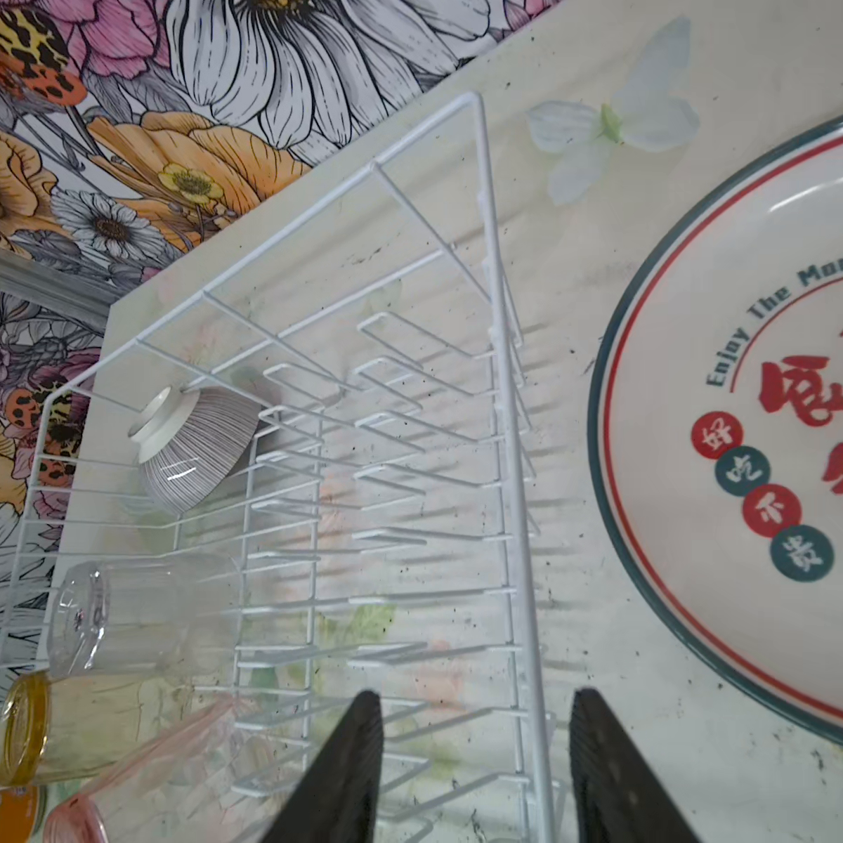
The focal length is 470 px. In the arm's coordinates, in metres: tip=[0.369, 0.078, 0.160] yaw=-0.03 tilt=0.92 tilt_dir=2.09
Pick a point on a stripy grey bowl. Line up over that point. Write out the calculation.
Stripy grey bowl: pixel (195, 428)
Spot straight below the gripper: (656, 643)
Offset right in the image ≈ -0.311 m
Offset up in the image ≈ 0.137 m
Image right, in the arm's axes = (cos(yaw), sin(yaw)) = (cos(-0.03), sin(-0.03)) = (1.000, -0.030)
Image up, in the arm's axes = (-sin(yaw), cos(yaw)) = (0.030, 1.000)
Move = offset right · image right + offset up · image up = -0.311 · (1.000, -0.030) + 0.137 · (0.030, 1.000) = (-0.307, 0.146) m
New position = tip + move = (0.369, 0.078) + (-0.307, 0.146) = (0.062, 0.224) m
Length of the move = √((-0.307)² + 0.146²) = 0.340 m
Lined up already (within 0.02 m)? 0.340 ≥ 0.02, so no
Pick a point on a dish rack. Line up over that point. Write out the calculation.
Dish rack: pixel (369, 519)
Spot straight below the gripper: (656, 643)
Offset right in the image ≈ -0.185 m
Offset up in the image ≈ 0.067 m
Image right, in the arm's axes = (cos(yaw), sin(yaw)) = (cos(-0.03), sin(-0.03)) = (1.000, -0.030)
Image up, in the arm's axes = (-sin(yaw), cos(yaw)) = (0.030, 1.000)
Move = offset right · image right + offset up · image up = -0.185 · (1.000, -0.030) + 0.067 · (0.030, 1.000) = (-0.183, 0.073) m
New position = tip + move = (0.369, 0.078) + (-0.183, 0.073) = (0.186, 0.151) m
Length of the move = √((-0.183)² + 0.073²) = 0.197 m
Lined up already (within 0.02 m)? 0.197 ≥ 0.02, so no
